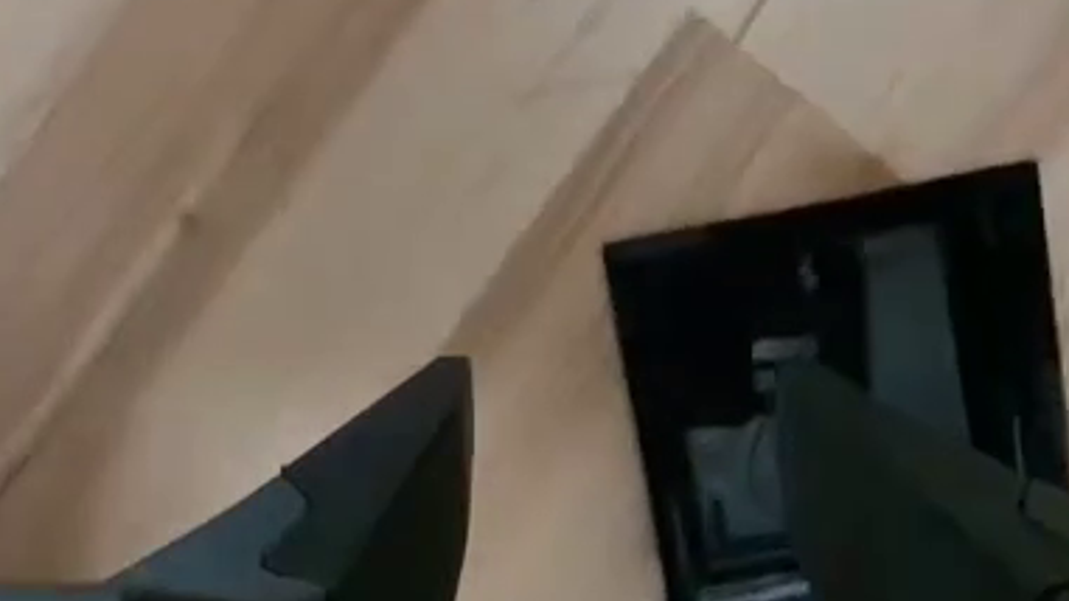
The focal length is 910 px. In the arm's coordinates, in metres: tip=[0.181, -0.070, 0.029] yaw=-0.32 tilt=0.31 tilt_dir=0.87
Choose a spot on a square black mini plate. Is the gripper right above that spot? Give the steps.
Square black mini plate: pixel (882, 285)
Going straight down, the gripper lands at: (595, 356)
Offset right in the picture: about 0.045 m
Offset up in the picture: about 0.011 m
Picture right, in the arm's axes = (cos(yaw), sin(yaw)) = (cos(-0.32), sin(-0.32)) = (0.949, -0.315)
Picture up, in the arm's axes = (-sin(yaw), cos(yaw)) = (0.315, 0.949)
Move = offset right * picture right + offset up * picture up = 0.045 * (0.949, -0.315) + 0.011 * (0.315, 0.949) = (0.046, -0.004) m
New position = tip + move = (0.181, -0.070) + (0.046, -0.004) = (0.227, -0.074) m
Length of the move = sqrt(0.046^2 + (-0.004)^2) = 0.046 m
Lined up (within 0.02 m)? 0.046 >= 0.02, so no
